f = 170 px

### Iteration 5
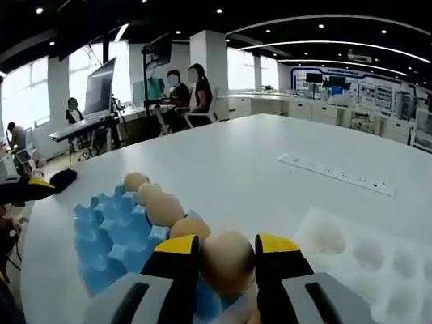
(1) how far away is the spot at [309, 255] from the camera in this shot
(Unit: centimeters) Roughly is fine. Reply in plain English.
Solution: The depth at the spot at [309, 255] is 12 cm.
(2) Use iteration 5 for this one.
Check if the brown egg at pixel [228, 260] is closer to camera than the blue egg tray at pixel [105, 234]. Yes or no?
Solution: yes

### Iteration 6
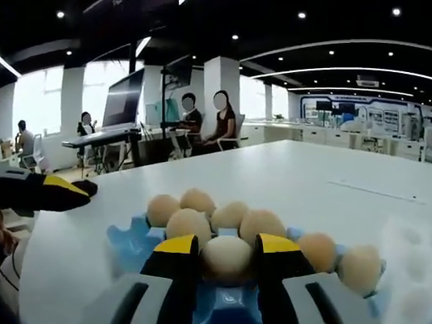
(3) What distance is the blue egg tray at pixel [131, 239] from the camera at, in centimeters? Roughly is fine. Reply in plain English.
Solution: The depth of the blue egg tray at pixel [131, 239] is 16 cm.
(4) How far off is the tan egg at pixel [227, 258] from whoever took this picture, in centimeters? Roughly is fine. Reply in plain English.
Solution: In camera coordinates, the tan egg at pixel [227, 258] has a depth of 9 cm.
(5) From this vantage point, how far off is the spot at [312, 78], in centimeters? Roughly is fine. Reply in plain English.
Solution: The spot at [312, 78] appears at a camera distance of 515 cm.
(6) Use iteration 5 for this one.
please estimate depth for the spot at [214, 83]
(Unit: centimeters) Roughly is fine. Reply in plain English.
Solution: The z-distance from the camera to the spot at [214, 83] is 437 cm.
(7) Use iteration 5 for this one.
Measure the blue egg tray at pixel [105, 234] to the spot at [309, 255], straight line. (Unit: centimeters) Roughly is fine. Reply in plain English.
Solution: The segment joining the blue egg tray at pixel [105, 234] and the spot at [309, 255] has a length of 21 cm.
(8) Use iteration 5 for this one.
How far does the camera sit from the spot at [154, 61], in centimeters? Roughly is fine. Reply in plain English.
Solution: The distance from the camera to the spot at [154, 61] is 155 cm.
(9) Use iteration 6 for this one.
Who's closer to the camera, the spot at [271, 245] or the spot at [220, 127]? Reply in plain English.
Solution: Looking at the spot at [271, 245] and the spot at [220, 127], what sits nearer the lens is the spot at [271, 245].
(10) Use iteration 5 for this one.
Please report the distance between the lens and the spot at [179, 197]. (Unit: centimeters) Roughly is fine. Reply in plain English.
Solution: The distance from the camera to the spot at [179, 197] is 29 cm.
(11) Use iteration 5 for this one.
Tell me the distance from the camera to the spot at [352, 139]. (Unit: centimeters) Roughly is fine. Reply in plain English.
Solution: From the lens, the spot at [352, 139] is about 52 cm away.
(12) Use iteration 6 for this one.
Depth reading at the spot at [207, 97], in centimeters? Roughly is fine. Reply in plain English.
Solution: Looking through the camera, the spot at [207, 97] is about 471 cm away.
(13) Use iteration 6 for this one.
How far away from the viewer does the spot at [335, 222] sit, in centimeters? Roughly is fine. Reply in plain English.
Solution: From where the picture was taken, the spot at [335, 222] is about 20 cm away.
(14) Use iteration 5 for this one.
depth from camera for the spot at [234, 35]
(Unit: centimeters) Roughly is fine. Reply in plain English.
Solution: The distance between the camera and the spot at [234, 35] comes out to 448 cm.
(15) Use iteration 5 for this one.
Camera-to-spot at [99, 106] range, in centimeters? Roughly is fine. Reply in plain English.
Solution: From where the picture was taken, the spot at [99, 106] is about 61 cm away.
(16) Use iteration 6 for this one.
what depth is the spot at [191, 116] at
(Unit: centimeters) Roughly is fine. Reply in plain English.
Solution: Relative to the camera, the spot at [191, 116] sits at a depth of 262 cm.
